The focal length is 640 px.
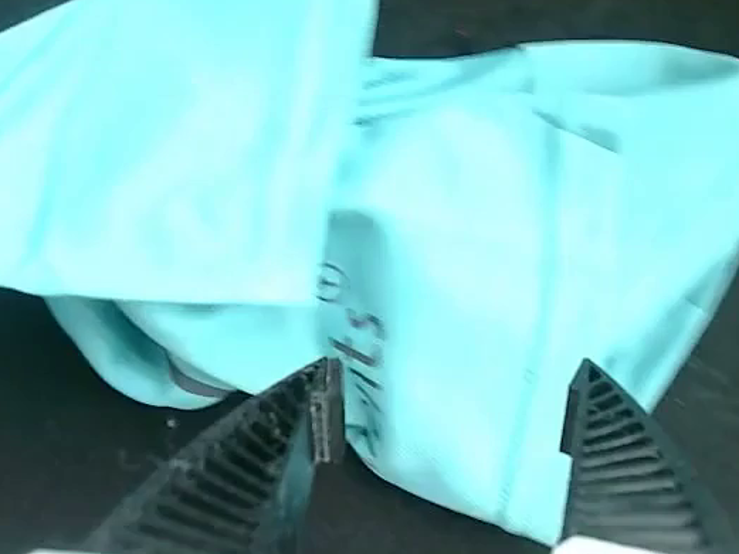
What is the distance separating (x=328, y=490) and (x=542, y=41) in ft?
0.542

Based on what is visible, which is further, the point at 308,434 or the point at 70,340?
the point at 70,340

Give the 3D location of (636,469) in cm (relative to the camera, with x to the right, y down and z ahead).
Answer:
(4.0, 2.9, 9.8)

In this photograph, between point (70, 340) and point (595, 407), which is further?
point (70, 340)

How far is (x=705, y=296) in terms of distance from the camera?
0.696ft

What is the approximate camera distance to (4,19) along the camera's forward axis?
0.707 feet

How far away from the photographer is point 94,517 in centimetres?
22.0

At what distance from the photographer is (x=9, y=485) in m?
0.218

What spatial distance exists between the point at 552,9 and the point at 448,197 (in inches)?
2.86

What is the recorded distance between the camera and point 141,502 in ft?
0.295

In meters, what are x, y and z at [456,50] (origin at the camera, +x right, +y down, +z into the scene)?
(0.028, -0.074, 0.209)

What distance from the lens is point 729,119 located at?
0.684 ft

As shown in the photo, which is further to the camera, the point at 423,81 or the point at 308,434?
the point at 423,81

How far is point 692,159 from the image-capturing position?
0.210 metres

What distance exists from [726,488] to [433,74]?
168 millimetres

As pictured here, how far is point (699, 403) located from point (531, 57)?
127 mm

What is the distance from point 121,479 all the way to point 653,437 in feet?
0.581

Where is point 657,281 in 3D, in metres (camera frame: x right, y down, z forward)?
(0.092, 0.001, 0.209)

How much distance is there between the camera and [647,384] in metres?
0.209

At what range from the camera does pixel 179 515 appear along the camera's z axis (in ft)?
0.293

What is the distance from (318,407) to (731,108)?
0.173 meters
